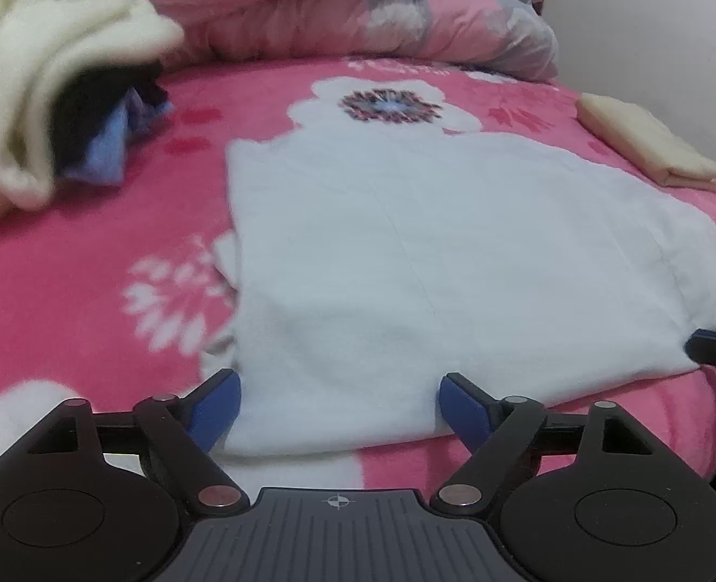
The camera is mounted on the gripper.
Q1. Please tell me whether pixel [385, 166] or pixel [277, 361] is farther from the camera.
A1. Of pixel [385, 166] and pixel [277, 361], the camera is farther from pixel [385, 166].

Q2. i need the depth for pixel [660, 123]
[inches]
A2. Judging by eye, pixel [660, 123] is 22.8 inches from the camera.

Q3. Where along the depth axis is pixel [456, 223], counting from the camera, in inches?
A3. From the lens, pixel [456, 223] is about 9.9 inches away.

Q4. Where along the depth axis is pixel [389, 17], counting from the camera, in inches?
A4. Pixel [389, 17] appears at a camera distance of 23.4 inches.

Q5. depth from camera for pixel [638, 501]
[inches]
A5. The photo places pixel [638, 501] at a depth of 2.0 inches.

Q6. Can you estimate how far pixel [638, 501] is from pixel [660, 123], in inches?
A6. The estimated distance from pixel [638, 501] to pixel [660, 123] is 33.0 inches.

Q7. What's the z-distance of pixel [196, 15] from the camera, in inches?
A7. Measured from the camera, pixel [196, 15] is 17.5 inches away.

